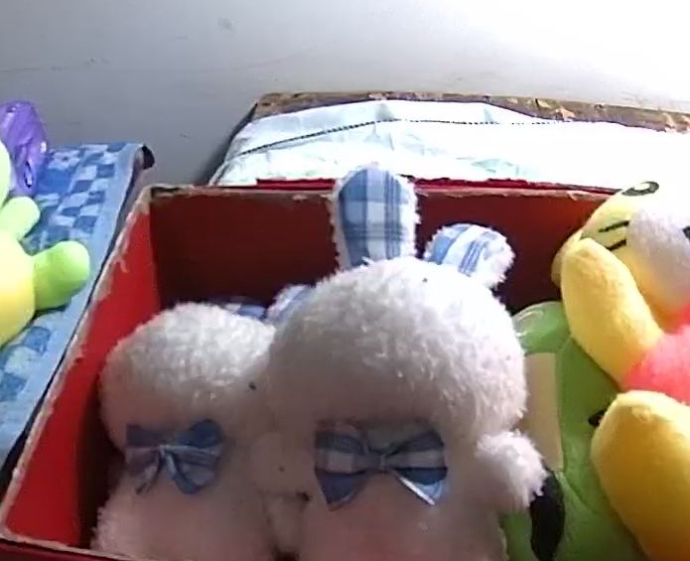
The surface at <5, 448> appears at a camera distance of 389mm.
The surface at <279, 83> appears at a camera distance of 715mm.
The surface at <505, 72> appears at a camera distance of 690mm.
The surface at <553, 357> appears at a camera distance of 249mm.
